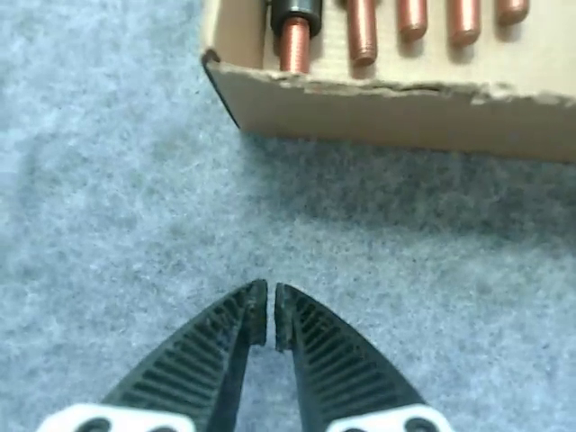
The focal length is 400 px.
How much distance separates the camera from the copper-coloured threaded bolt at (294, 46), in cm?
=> 13.6 cm
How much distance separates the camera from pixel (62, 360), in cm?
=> 13.5 cm
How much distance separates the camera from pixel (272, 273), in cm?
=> 13.7 cm
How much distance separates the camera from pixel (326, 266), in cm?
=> 13.7 cm
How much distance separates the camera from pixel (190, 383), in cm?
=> 8.5 cm
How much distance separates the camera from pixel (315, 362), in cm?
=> 9.5 cm
